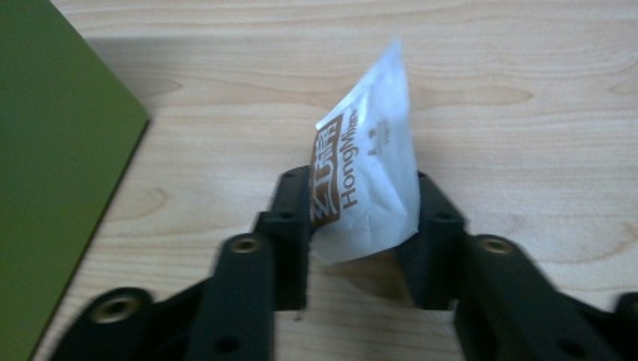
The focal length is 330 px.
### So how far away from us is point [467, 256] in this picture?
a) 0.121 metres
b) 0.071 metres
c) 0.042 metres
b

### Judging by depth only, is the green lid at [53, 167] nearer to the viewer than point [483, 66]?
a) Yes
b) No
a

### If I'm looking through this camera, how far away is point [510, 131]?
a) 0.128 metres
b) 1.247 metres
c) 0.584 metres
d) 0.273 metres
a

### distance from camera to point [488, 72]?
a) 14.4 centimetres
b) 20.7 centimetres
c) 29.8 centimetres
a

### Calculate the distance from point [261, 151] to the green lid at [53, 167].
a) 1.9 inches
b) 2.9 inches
b

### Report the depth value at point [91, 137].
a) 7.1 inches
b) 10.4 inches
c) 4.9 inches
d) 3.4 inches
c

